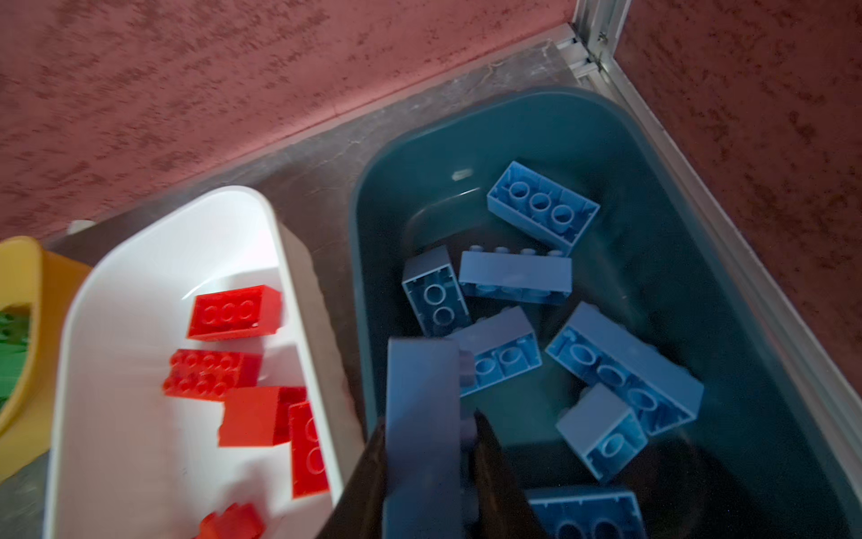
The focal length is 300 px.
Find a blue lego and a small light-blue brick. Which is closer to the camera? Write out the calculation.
Blue lego: at (546, 210), depth ≈ 19.8 cm
Small light-blue brick: at (600, 429), depth ≈ 14.4 cm
Depths: 14.4 < 19.8
Closer to the camera: small light-blue brick
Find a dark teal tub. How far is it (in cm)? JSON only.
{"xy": [743, 474], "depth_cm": 13.4}
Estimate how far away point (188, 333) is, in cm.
22.6
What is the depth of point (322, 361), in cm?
17.2
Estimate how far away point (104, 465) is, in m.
0.185
